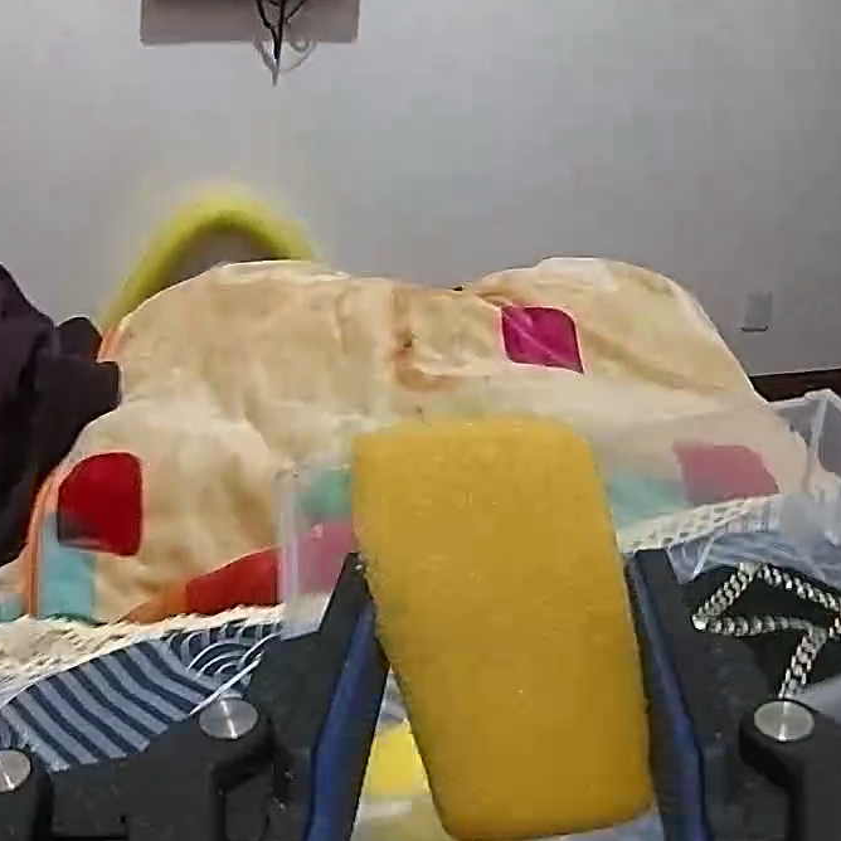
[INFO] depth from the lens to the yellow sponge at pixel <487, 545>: 10.7 centimeters
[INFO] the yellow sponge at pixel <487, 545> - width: 3.4 centimeters
